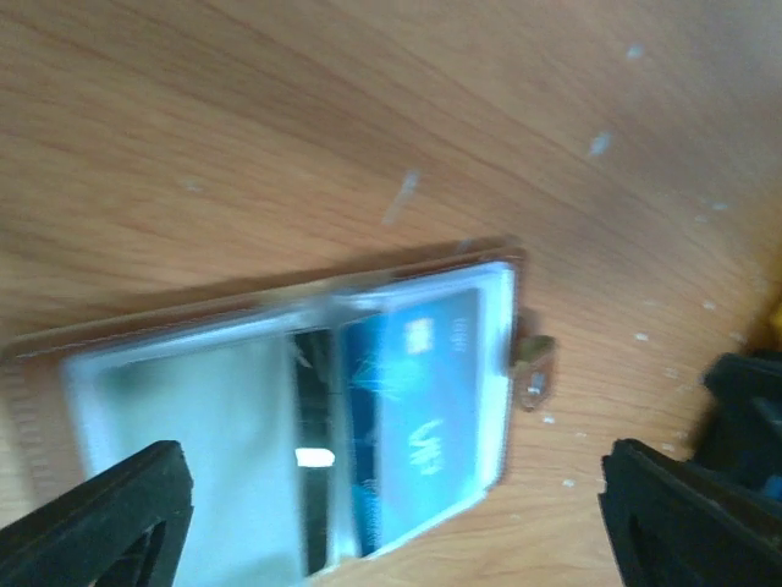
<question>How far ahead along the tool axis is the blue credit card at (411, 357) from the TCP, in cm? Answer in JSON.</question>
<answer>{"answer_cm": 5.6}</answer>
